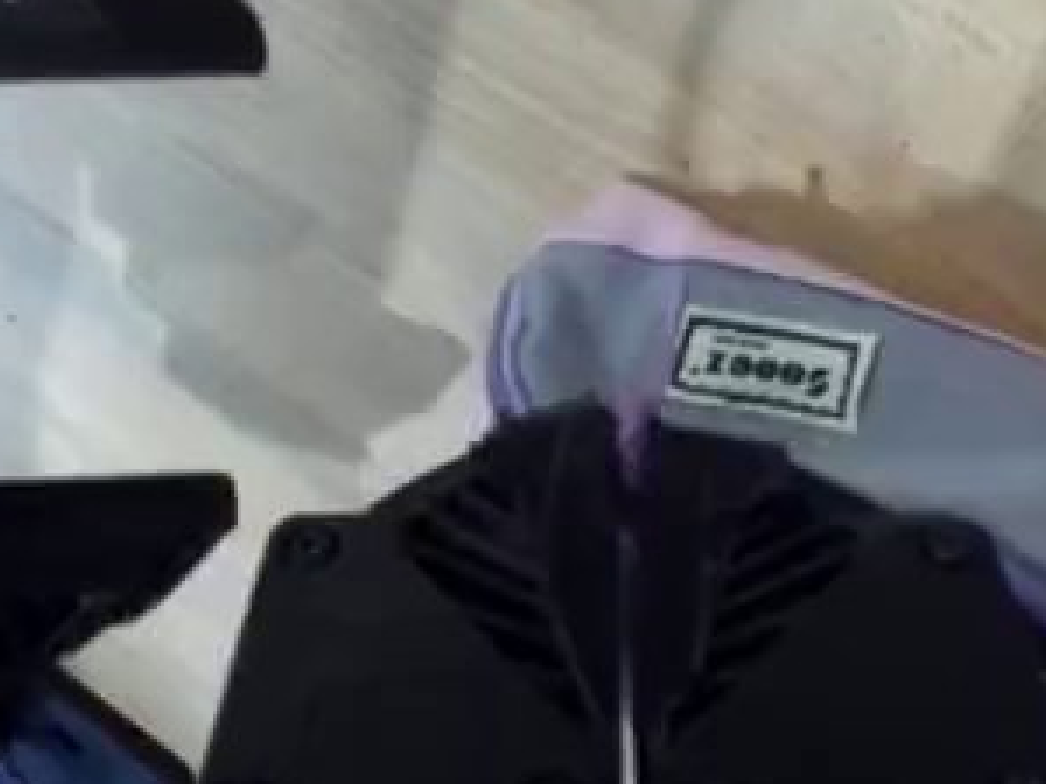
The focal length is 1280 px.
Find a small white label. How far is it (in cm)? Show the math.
Position in the image: (781, 369)
Edge pixels: (675, 349), (865, 383)
Size in pixels = √((865 − 675)² + (383 − 349)²) = 193 px
Actual size ≈ 3.7 cm
Depth = focal length × actual size ÷ size in pixels = 1280 × 3.7 ÷ 193 = 24.5 cm
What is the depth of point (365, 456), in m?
0.351
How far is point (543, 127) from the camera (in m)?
0.299
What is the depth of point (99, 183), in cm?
35.0
